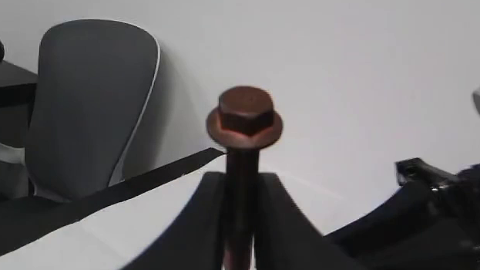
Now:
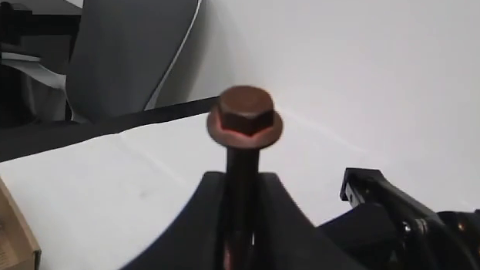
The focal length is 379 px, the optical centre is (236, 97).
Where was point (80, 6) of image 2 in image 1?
[35, 73]
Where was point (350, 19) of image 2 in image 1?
[309, 68]
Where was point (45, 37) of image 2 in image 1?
[0, 110]
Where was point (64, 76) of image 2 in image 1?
[22, 150]
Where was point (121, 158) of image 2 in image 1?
[82, 255]
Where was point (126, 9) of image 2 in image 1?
[83, 75]
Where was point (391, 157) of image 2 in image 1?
[370, 203]
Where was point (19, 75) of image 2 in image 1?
out of view
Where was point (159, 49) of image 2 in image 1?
[121, 114]
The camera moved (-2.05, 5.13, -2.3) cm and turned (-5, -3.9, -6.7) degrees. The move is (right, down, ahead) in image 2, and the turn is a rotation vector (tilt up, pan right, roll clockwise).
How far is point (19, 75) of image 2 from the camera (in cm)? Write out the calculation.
Same point in image 1: out of view, so can't triangulate
Depth ≈ 197.0 cm
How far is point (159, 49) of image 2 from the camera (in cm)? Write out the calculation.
Same point in image 1: (121, 114)
Lens distortion: small
Corrected for the turn = (121, 114) rotated by (5, 3.9, 6.7) degrees = (149, 69)
Disparity in y = 69 − 49 = 20 px
Pixels from centre = 69 − 97 = -28 px
Depth = (focal length × move down − pixels from centre × move ahead) ÷ disparity = (379 × 5.13 − (-28) × (-2.3)) ÷ 20 = (1944.27 − 64.4) ÷ 20 = 1879.87 ÷ 20 = 94.0 cm
